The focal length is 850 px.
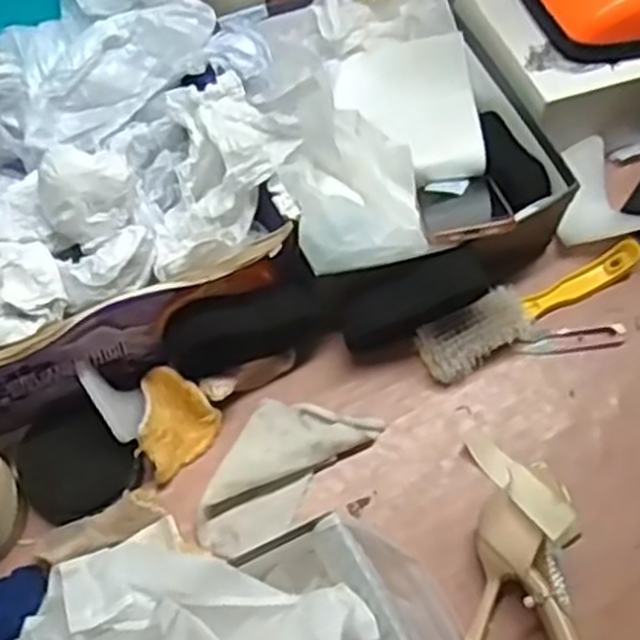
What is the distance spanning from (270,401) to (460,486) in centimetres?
17.1

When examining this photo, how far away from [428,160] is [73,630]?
53.6cm

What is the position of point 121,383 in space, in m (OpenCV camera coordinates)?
(-0.160, 0.051, 0.681)

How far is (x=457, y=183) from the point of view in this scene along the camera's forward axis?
0.794 m

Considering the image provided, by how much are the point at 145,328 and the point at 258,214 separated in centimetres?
12.4

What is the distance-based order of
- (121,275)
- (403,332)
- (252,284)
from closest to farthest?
1. (121,275)
2. (252,284)
3. (403,332)

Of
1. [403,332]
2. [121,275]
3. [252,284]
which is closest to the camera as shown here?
[121,275]

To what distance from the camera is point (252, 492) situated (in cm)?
68.8

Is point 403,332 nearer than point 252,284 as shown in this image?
No

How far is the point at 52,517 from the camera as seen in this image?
0.675 meters

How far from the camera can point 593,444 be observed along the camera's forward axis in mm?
733

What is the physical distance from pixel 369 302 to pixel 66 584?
0.339 m

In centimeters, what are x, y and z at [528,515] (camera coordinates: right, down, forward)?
(14.9, 14.1, 61.6)

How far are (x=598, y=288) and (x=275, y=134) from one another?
0.346 m

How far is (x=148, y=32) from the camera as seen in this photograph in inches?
26.66

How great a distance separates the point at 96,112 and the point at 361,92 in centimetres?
30.4

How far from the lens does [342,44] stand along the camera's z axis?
86.6cm

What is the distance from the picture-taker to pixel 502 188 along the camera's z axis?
2.592ft

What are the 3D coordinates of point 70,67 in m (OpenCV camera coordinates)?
(-0.191, -0.192, 0.650)

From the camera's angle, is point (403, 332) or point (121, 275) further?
point (403, 332)

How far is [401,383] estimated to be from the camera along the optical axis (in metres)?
0.749

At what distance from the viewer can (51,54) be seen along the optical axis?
68.8cm

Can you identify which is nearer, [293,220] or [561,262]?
[293,220]
